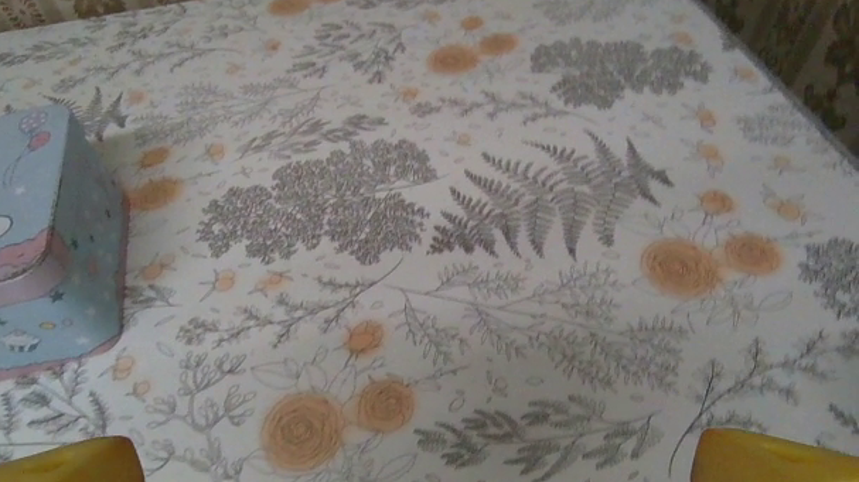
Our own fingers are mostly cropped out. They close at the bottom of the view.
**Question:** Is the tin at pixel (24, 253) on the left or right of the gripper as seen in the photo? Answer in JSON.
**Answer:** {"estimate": "left"}

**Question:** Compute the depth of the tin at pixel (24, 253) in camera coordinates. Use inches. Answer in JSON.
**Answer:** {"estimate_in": 9.7}

